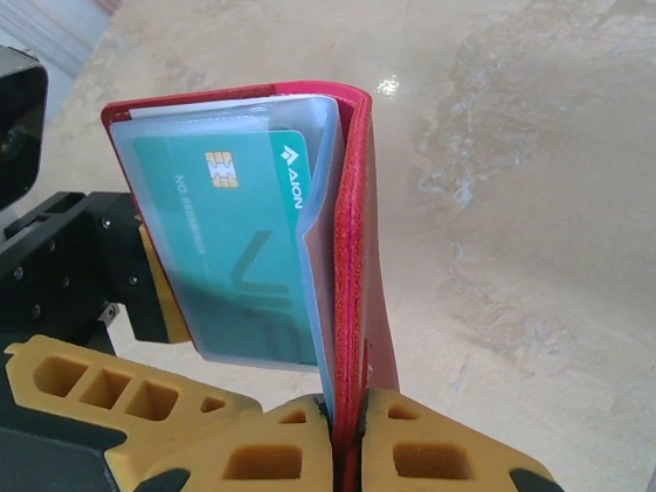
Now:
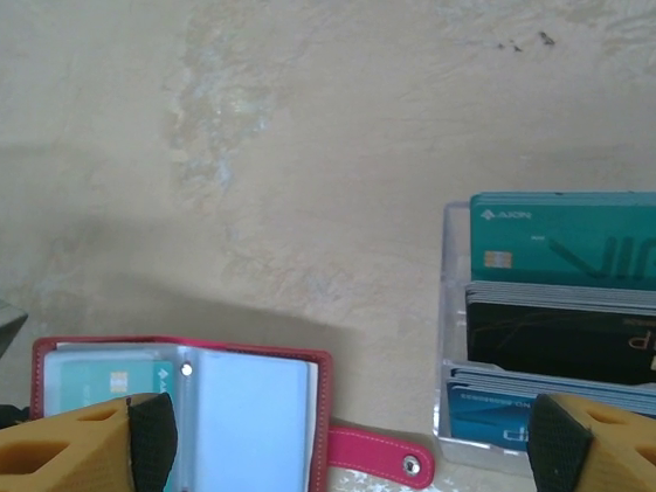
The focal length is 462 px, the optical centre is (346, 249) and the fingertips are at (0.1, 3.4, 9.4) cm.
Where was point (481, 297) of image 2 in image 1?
out of view
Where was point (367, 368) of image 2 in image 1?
[566, 430]
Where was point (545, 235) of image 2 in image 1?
out of view
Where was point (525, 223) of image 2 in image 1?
out of view
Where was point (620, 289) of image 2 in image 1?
out of view
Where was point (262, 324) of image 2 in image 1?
[467, 348]
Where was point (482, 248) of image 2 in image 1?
out of view
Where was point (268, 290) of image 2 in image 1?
[482, 319]
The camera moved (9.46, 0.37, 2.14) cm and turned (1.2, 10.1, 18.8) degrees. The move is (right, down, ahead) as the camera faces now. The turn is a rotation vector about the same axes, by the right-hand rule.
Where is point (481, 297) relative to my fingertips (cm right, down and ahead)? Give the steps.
Match in image 1: out of view, so can't triangulate
Depth by eye ≈ 18.4 cm
Right of the camera = (x - centre x) * depth / focal length = (481 - 346) * 18.4 / 462 = 5.4 cm
Down from the camera = (y - centre y) * depth / focal length = (297 - 249) * 18.4 / 462 = 1.9 cm
From the fingertips = (right, down, depth) - fingertips = (5.4, 1.9, 18.4) - (0.1, 3.4, 9.4) = (5.3, -1.5, 9.0) cm
Between the fingers? no
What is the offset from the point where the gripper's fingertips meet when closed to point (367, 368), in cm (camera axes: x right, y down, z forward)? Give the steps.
Match in image 1: (566, 430)
Lens distortion: small
Without the rotation = (566, 430) rotated by (-1.2, -10.1, -18.8) degrees = (519, 365)
Parallax in x = 519 - 367 = 152 px
Pixels from centre = 519 - 346 = 173 px
Depth = (focal length * move right - pixels from centre * move ahead) / parallax = (462 * 9.46 - 173 * 2.14) / 152 = (4370.52 - 370.22) / 152 = 4000.3 / 152 = 26.3 cm
Right of the camera = (x - centre x) * depth / focal length = (367 - 346) * 26.3 / 462 = 1.2 cm
Down from the camera = (y - centre y) * depth / focal length = (368 - 249) * 26.3 / 462 = 6.8 cm
From the fingertips = (right, down, depth) - fingertips = (1.2, 6.8, 26.3) - (0.1, 3.4, 9.4) = (1.1, 3.4, 16.9) cm
Between the fingers? no
